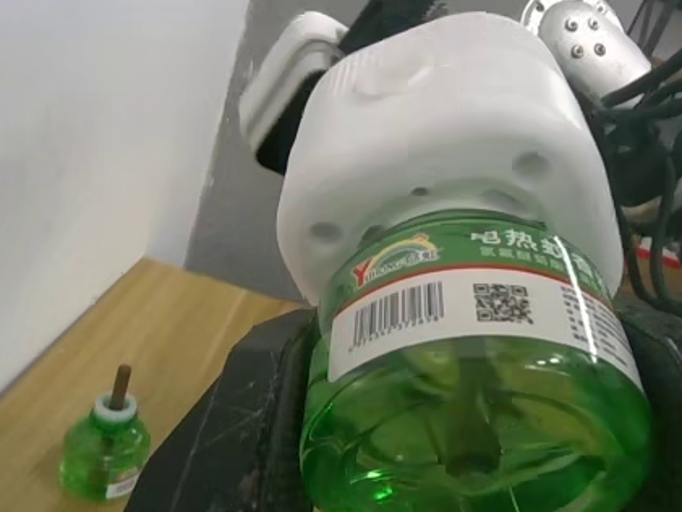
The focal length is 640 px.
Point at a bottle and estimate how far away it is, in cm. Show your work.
Location: (478, 334)
Opposite edges: (310, 383), (639, 383)
Span in pixels = 639 − 310 = 329 px
Actual span ≈ 3.5 cm
Distance = focal length × actual span ÷ span in pixels = 640 × 3.5 ÷ 329 = 6.8 cm
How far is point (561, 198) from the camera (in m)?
0.091
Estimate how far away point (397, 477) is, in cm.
7.1
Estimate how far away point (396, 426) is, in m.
0.067
